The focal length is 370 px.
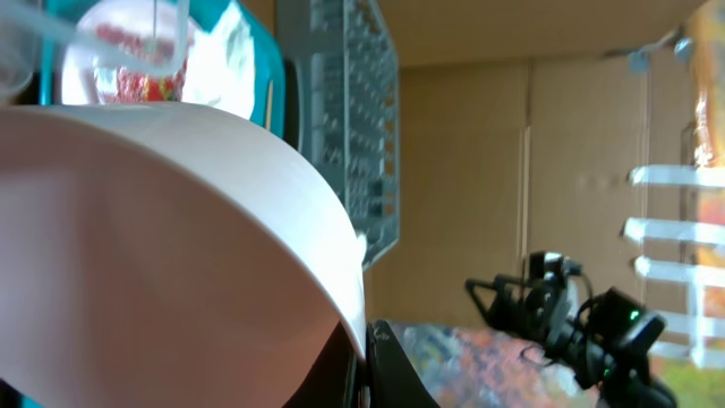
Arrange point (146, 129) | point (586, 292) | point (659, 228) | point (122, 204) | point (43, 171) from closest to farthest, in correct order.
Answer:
point (146, 129) → point (43, 171) → point (122, 204) → point (586, 292) → point (659, 228)

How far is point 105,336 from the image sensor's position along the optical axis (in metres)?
0.13

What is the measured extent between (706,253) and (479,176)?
0.62 meters

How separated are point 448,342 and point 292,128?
0.87 meters

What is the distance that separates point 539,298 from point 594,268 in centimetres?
69.7

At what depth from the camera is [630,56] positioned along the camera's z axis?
1035 mm

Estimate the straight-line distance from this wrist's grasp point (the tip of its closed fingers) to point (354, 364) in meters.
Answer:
0.03

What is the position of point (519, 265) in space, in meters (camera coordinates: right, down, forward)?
(0.449, 0.175, 1.062)

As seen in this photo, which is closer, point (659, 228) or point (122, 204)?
point (122, 204)

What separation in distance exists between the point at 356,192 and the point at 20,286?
2.420 ft

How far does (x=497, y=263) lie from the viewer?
1.07 m

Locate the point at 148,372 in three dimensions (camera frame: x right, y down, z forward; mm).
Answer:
(-77, 59, 130)

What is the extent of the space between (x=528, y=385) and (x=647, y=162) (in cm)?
71.7

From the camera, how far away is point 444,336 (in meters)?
1.11

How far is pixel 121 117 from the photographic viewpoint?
0.247 feet

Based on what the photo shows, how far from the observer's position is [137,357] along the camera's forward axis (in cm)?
13.0

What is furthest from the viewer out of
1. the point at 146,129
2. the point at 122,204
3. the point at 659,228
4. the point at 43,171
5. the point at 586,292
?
the point at 659,228

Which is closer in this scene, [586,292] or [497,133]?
[586,292]

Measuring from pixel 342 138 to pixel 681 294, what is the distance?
3.476 ft

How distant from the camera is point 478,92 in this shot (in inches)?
43.70

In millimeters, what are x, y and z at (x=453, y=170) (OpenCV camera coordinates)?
(270, -105, 1112)

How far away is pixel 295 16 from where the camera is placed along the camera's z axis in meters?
0.51

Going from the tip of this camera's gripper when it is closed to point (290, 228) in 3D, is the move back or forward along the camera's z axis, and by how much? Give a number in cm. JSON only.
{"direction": "back", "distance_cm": 1.8}

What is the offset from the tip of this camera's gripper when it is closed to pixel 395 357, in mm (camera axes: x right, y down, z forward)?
(7, -5, -25)

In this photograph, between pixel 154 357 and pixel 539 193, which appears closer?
pixel 154 357

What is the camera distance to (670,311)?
3.244 ft

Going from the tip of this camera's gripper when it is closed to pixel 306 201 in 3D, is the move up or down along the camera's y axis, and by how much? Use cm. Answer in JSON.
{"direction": "up", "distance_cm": 3.5}
